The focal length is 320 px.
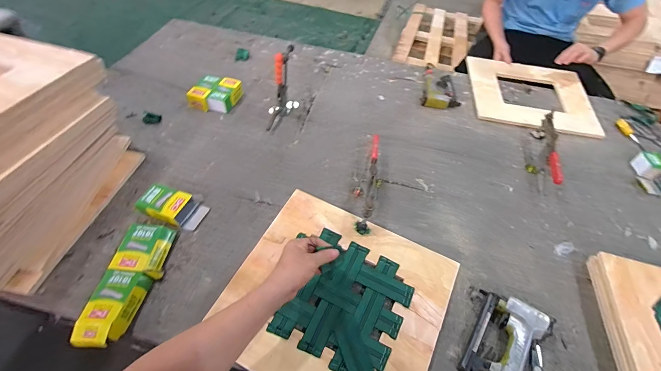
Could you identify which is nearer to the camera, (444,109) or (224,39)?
(444,109)

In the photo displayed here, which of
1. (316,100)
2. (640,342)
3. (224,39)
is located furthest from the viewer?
(224,39)

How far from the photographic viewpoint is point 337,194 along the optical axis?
0.856m

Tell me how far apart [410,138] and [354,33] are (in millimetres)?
1879

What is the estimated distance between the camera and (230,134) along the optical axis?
973 mm

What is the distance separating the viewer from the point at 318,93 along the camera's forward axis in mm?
1143

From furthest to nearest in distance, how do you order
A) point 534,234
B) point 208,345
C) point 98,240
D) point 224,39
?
point 224,39, point 534,234, point 98,240, point 208,345

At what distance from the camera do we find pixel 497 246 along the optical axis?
78.6 centimetres

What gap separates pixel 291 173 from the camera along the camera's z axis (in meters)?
0.897

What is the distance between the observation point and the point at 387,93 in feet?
3.868

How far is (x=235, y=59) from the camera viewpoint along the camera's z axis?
1260 millimetres

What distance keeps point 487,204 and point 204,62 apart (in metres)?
1.076

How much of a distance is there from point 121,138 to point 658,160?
156.4cm

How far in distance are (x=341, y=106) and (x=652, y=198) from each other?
3.177ft

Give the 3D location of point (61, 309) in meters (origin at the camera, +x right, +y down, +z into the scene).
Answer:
(-0.545, 0.253, 0.639)

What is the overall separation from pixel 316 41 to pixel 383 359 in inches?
94.63

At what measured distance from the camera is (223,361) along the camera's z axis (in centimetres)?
45.4

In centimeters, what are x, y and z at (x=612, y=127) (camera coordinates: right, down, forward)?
(98.6, -20.4, 110.0)

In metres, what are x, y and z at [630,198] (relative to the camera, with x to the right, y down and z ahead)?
(0.876, 0.037, 0.919)

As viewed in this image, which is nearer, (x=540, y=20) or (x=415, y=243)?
(x=415, y=243)

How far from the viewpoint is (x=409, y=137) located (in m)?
1.028

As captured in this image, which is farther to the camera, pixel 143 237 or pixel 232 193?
pixel 232 193

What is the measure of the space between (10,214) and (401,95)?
3.630ft
